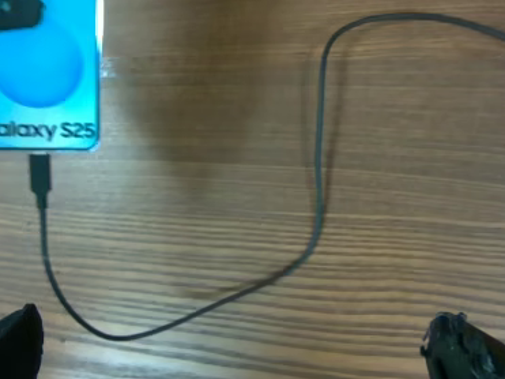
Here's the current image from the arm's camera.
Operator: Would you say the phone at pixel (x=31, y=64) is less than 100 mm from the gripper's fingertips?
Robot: No
